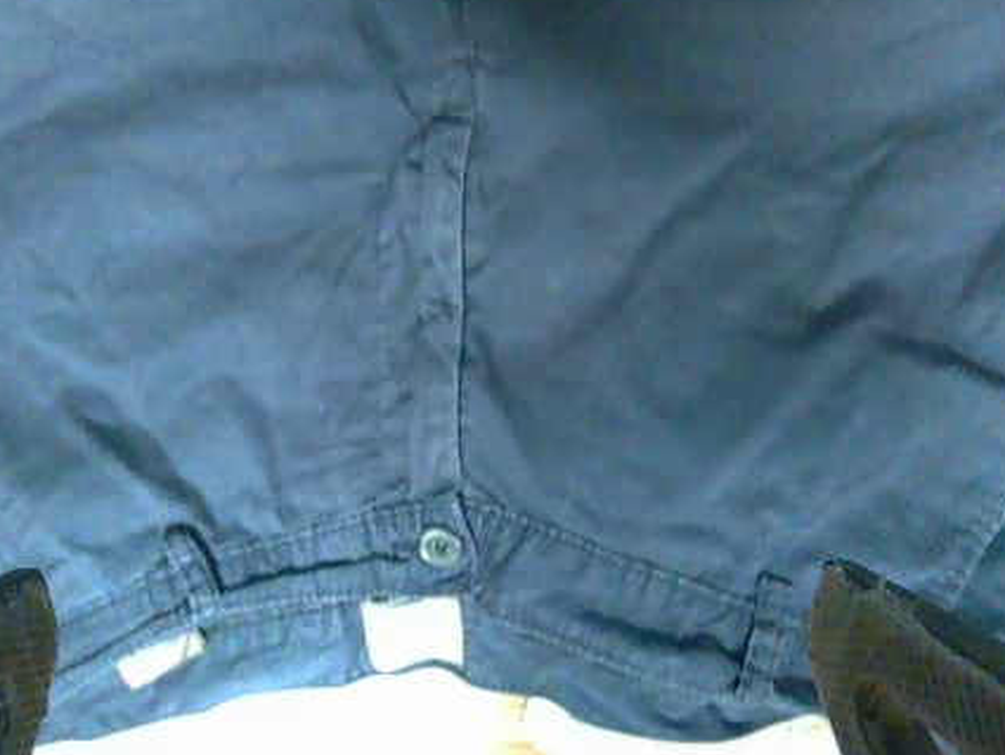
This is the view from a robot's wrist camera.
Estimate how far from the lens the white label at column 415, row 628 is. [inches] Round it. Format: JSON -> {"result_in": 12}
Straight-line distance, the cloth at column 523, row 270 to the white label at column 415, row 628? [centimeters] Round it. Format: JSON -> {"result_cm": 14}
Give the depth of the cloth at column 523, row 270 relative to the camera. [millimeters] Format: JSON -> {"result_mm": 261}
